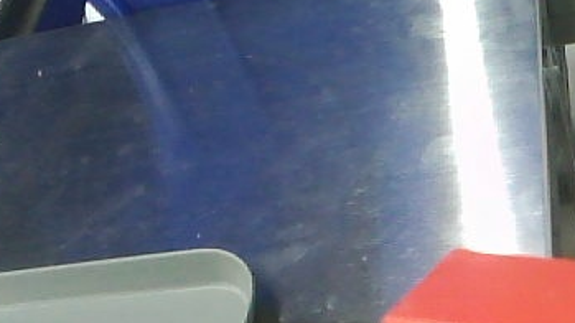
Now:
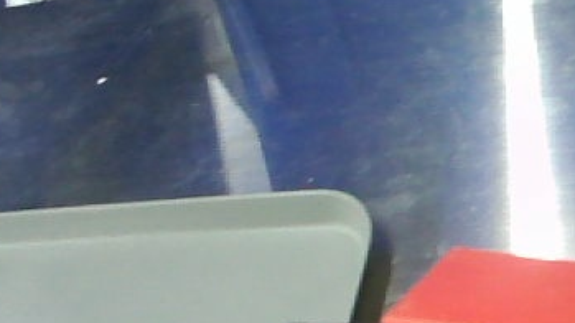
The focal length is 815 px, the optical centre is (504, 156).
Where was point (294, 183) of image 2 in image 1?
[182, 240]
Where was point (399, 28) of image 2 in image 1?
[295, 69]
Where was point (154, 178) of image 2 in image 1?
[38, 240]
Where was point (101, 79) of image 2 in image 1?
out of view
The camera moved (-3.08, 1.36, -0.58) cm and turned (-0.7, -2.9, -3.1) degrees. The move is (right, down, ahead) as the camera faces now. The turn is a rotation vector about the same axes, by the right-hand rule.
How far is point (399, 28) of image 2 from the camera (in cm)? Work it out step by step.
Match in image 1: (295, 69)
Lens distortion: small
With the camera's turn undone = (295, 69) rotated by (0.7, 2.9, 3.1) degrees = (343, 50)
Shift in x = 343 - 399 = -56 px
Pixels from centre = 343 - 504 = -161 px
Depth = (focal length × move right - pixels from centre × move ahead) / shift = (815 × (-3.08) - (-161) × (-0.58)) / (-56) = (-2510.2 - 93.38) / (-56) = -2603.58 / (-56) = 46.5 cm
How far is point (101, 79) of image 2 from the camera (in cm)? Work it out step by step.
Match in image 1: out of view, so can't triangulate
Estimated depth ≈ 50.3 cm
